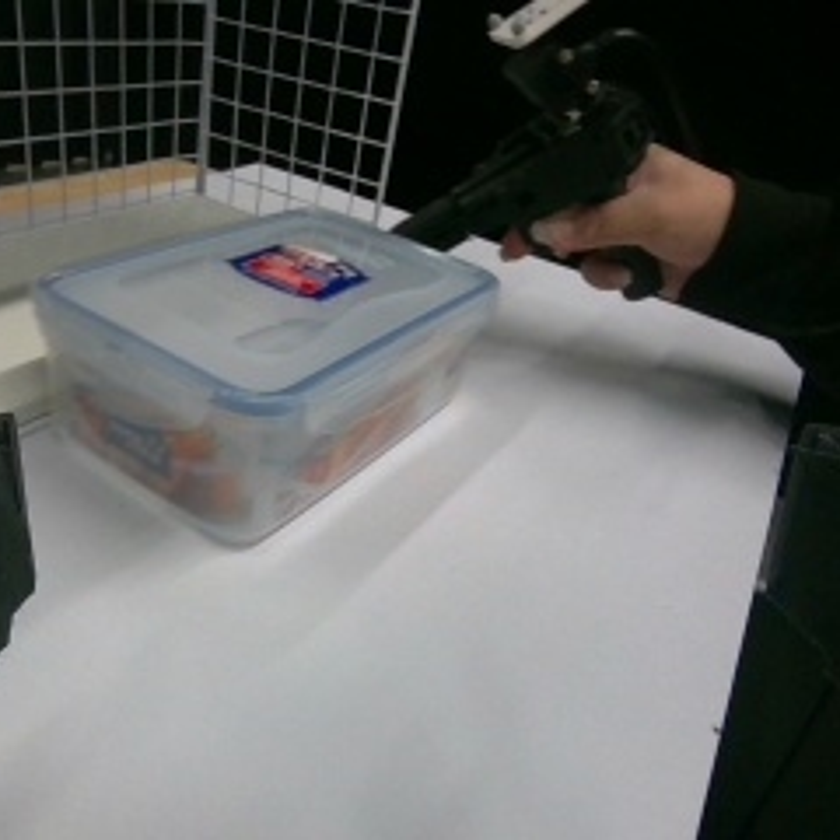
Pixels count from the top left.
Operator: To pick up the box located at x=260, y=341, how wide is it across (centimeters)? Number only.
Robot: 19.1
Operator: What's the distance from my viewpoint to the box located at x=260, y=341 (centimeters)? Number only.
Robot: 27.4
